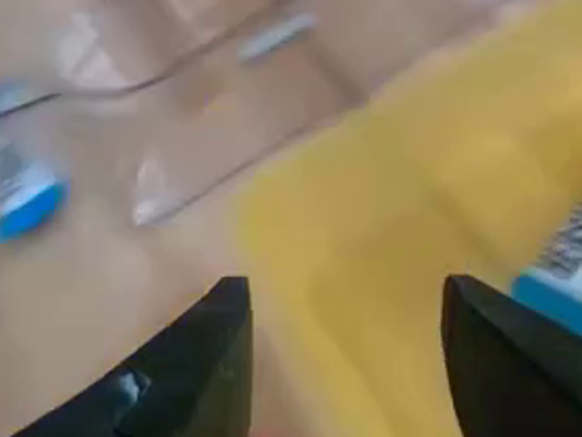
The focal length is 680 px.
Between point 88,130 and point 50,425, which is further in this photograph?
point 88,130

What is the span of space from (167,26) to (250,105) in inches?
2.94

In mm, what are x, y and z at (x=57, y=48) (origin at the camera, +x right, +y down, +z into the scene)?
(-128, -93, 368)

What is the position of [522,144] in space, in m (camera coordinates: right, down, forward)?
(0.095, -0.030, 0.275)

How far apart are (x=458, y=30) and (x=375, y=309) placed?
136 millimetres

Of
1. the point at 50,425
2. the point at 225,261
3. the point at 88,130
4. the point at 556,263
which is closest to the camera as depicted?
the point at 50,425

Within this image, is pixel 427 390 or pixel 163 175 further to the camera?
pixel 163 175

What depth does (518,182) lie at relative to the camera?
0.270 m

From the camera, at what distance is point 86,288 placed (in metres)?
0.300

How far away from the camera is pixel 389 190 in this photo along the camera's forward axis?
270 mm

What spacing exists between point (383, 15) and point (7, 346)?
8.99 inches

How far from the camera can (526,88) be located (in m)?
0.257

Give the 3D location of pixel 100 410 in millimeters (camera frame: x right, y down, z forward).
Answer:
(-18, 18, 65)

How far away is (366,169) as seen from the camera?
247 millimetres

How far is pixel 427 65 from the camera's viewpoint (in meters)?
0.303

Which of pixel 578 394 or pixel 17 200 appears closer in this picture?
pixel 578 394

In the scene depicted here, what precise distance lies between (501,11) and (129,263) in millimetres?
203

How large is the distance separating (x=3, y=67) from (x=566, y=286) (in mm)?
309

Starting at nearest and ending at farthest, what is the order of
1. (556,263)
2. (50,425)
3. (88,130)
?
1. (50,425)
2. (556,263)
3. (88,130)

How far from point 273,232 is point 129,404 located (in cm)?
17.4

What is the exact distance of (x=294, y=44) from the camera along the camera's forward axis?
1.076 feet

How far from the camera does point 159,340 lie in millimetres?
82

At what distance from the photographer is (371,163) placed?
0.246m
